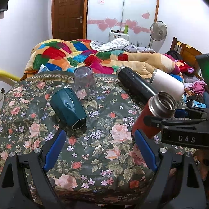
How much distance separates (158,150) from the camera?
0.07 metres

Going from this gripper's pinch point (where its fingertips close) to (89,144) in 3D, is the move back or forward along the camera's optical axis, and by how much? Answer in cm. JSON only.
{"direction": "forward", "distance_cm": 7.8}

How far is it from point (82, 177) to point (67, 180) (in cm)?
3.3

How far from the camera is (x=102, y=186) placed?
0.15m

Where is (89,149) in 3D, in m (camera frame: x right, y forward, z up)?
(-0.033, 0.200, -0.100)

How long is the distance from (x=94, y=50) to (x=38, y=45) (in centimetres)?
54.8

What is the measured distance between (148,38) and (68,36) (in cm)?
197.1

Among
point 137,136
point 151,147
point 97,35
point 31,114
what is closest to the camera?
point 151,147

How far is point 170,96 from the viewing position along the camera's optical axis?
149 mm

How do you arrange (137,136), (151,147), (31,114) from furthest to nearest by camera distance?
(31,114) → (137,136) → (151,147)

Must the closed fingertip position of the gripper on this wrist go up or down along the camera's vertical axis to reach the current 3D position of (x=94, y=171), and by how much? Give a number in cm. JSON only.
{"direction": "down", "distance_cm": 10.4}

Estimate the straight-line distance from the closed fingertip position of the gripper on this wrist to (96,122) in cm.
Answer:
11.8

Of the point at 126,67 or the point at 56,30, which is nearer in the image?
the point at 126,67

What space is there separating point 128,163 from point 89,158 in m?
0.09

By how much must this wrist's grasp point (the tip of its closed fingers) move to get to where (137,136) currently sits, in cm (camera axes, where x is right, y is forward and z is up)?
(4.5, -2.1, -0.5)

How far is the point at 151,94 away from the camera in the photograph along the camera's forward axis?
0.830ft

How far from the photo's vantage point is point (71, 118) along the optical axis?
0.20 metres

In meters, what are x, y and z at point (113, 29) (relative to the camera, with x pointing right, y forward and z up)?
(0.194, 1.583, 1.532)

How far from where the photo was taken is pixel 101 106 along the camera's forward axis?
0.28 m

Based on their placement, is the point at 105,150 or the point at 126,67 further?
the point at 126,67

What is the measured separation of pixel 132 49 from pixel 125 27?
1.12 m

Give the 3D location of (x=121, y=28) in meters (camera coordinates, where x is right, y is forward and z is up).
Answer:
(0.373, 1.572, 1.564)

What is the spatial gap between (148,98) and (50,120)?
0.28 meters

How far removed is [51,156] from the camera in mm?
70

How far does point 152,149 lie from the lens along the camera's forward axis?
77mm

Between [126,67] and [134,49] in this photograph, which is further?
[134,49]

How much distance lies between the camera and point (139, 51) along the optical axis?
0.70 m
